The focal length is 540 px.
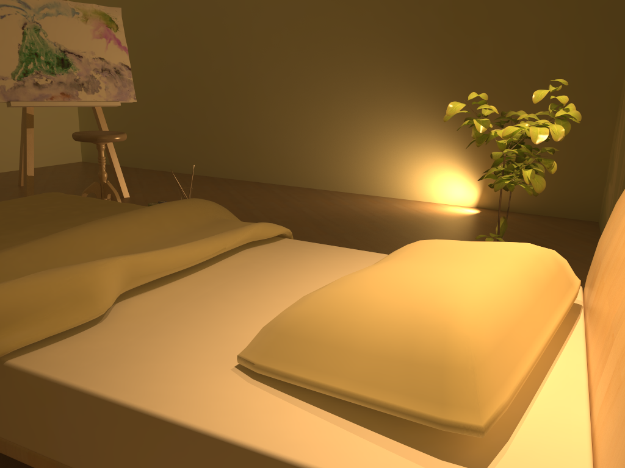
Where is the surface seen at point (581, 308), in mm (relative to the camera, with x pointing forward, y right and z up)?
(1369, 682, -188)

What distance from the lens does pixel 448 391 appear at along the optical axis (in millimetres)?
796

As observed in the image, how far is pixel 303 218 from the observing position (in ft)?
12.5

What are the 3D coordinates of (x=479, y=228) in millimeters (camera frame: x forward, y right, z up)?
(3718, 1147, 40)

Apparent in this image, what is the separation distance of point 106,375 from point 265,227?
887 mm

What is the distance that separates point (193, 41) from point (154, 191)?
1583mm

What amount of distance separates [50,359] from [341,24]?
4062 millimetres

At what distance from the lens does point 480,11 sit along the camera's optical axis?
4.03m

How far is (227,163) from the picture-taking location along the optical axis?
208 inches

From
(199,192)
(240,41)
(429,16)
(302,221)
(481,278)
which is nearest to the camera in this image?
(481,278)

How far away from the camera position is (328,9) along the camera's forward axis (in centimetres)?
451

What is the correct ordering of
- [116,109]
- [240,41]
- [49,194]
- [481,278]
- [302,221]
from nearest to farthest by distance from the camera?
[481,278], [49,194], [302,221], [240,41], [116,109]

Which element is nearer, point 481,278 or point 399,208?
point 481,278

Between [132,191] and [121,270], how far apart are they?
350 cm

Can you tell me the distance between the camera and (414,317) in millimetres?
904

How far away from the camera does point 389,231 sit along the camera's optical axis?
3542 mm

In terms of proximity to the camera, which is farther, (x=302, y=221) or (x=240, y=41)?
(x=240, y=41)

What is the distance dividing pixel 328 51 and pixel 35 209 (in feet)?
10.4

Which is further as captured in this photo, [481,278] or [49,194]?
[49,194]

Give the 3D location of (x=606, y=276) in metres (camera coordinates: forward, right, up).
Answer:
(1.17, 0.64, -0.09)

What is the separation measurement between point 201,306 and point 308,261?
0.45 meters

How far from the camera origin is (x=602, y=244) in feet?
4.59

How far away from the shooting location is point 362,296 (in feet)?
3.28
